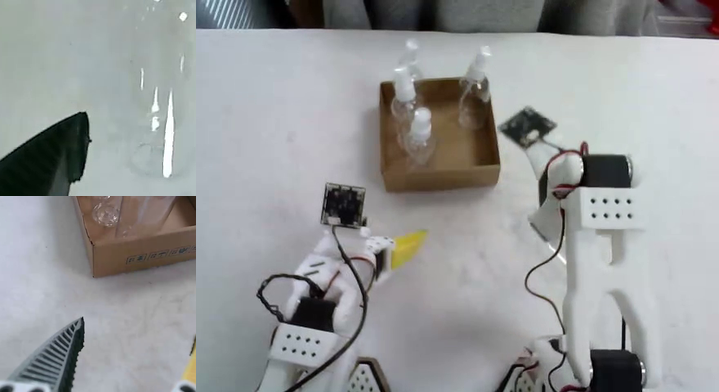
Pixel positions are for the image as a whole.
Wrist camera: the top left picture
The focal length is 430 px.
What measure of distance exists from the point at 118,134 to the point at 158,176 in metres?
0.038

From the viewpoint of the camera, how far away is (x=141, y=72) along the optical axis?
0.772ft

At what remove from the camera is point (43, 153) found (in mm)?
112

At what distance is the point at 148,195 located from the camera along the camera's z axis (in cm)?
27.0

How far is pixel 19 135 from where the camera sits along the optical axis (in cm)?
25.1

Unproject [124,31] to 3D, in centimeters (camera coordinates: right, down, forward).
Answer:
(1.4, -3.5, 22.5)

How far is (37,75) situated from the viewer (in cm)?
23.5

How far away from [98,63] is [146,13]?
0.123 ft

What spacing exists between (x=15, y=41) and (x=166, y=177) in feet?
0.399

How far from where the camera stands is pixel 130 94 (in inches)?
9.50

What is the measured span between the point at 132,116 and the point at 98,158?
0.110 ft

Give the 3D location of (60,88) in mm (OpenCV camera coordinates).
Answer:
(-21, -6, 239)

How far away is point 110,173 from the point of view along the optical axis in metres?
0.262

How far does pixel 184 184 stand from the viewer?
0.877 ft

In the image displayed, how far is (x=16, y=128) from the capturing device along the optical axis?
24.9cm

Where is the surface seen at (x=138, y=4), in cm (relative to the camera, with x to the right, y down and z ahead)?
(2.1, -4.9, 21.9)

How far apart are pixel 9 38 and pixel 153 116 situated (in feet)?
0.300

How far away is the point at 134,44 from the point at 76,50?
31 mm
